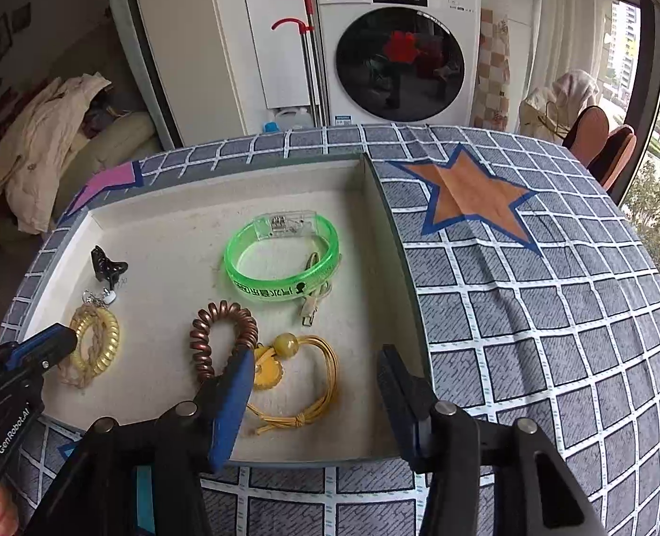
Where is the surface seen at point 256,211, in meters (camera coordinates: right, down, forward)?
(-0.061, -0.048, 0.236)

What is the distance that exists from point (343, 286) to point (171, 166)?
0.286 m

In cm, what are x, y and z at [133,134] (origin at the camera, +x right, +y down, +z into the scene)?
(-66.3, -46.7, 75.5)

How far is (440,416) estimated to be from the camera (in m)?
0.072

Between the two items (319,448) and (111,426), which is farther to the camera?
(319,448)

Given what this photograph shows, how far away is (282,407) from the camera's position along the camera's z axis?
13.7cm

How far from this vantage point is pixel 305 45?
0.721 metres

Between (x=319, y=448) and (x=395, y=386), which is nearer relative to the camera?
(x=395, y=386)

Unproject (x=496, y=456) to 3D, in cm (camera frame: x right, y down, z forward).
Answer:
(5.0, 5.4, 6.1)

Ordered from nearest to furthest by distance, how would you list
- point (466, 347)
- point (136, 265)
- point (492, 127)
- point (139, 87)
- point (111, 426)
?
point (111, 426) → point (466, 347) → point (136, 265) → point (139, 87) → point (492, 127)

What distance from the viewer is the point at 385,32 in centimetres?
78.8

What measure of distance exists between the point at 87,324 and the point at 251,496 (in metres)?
0.179

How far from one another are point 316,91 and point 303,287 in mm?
938

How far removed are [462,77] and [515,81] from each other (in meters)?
0.323

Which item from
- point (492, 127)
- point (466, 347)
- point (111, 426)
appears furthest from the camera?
point (492, 127)

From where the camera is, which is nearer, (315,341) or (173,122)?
(315,341)

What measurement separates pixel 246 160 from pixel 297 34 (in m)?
0.951

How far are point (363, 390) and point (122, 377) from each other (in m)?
0.153

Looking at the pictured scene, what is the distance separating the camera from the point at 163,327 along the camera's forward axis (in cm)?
16.9

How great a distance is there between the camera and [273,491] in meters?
0.109

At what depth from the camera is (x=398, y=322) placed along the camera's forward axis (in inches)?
5.87

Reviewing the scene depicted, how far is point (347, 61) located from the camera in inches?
35.27

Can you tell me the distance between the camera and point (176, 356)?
0.511ft
